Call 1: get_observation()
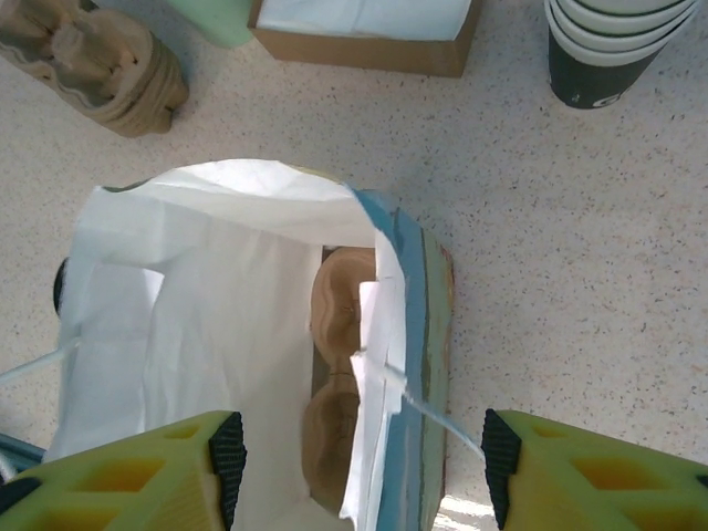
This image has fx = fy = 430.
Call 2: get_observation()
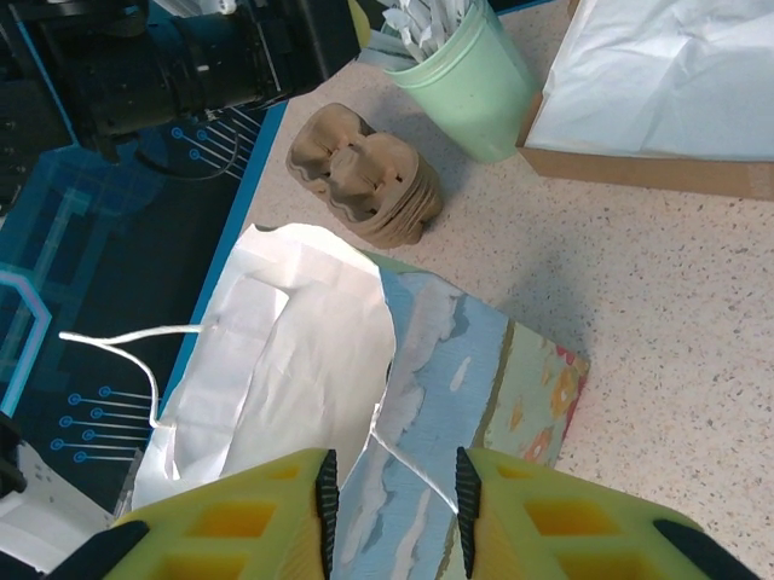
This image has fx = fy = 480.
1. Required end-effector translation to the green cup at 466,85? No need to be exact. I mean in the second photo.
7 cm to the right; 5 cm up; 39 cm forward.
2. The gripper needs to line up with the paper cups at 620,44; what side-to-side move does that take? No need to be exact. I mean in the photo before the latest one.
16 cm to the right.
